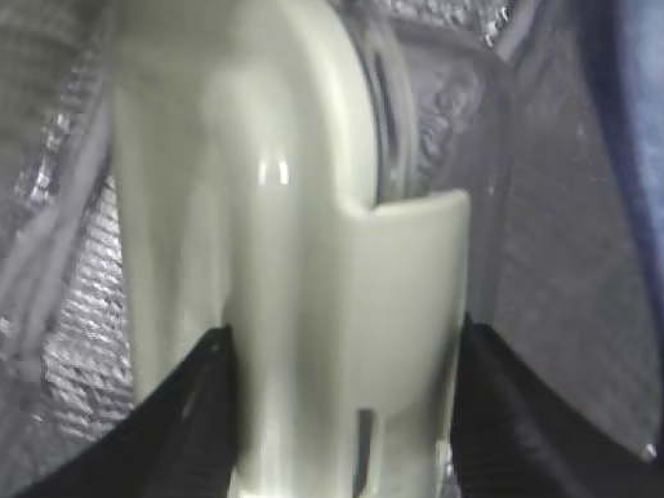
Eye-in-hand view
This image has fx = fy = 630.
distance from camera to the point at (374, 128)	9.0 centimeters.
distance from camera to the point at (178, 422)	8.4 centimeters.
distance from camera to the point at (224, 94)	10.3 centimeters.
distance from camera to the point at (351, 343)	9.7 centimeters.
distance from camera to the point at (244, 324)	10.8 centimeters.
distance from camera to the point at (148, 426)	8.4 centimeters.
